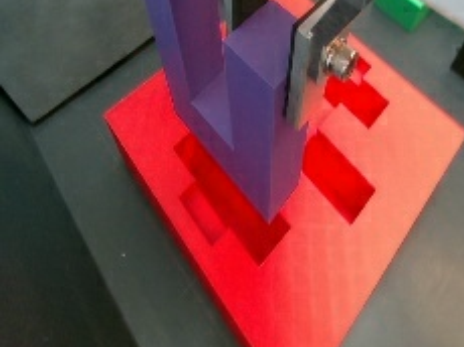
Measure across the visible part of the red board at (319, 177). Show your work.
Actual span ~ 23.7 cm
Endpoints: (192, 260), (433, 104)
Apparent span = sqrt((433 - 192)**2 + (260 - 104)**2) = 287 px
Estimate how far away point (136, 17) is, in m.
0.380
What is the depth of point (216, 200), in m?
0.297
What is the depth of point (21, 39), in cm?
32.1
